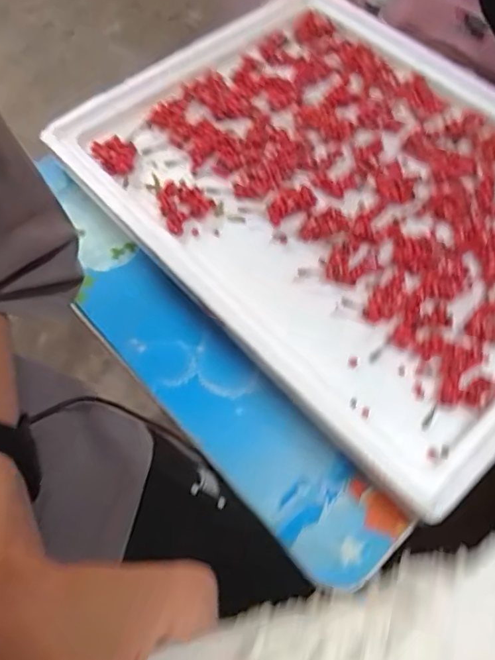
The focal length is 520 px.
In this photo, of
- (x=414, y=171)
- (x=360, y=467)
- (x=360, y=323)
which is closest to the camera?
(x=360, y=467)

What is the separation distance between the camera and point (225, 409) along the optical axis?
518 millimetres

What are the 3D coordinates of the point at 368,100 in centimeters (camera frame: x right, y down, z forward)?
(16.2, -30.2, 65.9)

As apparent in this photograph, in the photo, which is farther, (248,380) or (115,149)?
(115,149)

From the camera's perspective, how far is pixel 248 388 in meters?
0.519

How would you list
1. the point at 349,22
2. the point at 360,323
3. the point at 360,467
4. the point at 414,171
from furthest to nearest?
the point at 349,22
the point at 414,171
the point at 360,323
the point at 360,467

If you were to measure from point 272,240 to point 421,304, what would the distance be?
6.99 inches

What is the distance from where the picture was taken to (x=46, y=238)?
37.1 cm

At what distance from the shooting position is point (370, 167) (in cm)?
59.8

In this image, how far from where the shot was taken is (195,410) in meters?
0.520

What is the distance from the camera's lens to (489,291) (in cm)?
50.3

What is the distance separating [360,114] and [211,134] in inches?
7.46

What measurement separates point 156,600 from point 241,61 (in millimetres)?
670

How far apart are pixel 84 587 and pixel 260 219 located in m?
0.433

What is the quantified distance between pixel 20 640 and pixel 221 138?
549 millimetres

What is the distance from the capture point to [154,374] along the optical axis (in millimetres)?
543

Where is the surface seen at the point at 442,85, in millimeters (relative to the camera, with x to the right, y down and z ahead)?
(257, -319, 640)

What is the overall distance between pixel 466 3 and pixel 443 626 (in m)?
0.900

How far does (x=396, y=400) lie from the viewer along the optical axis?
46.4cm

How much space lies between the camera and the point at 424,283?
1.633 ft

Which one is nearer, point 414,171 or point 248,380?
point 248,380

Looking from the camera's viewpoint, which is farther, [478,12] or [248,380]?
[478,12]

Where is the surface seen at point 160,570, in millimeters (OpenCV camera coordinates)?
(-34, 99, 226)
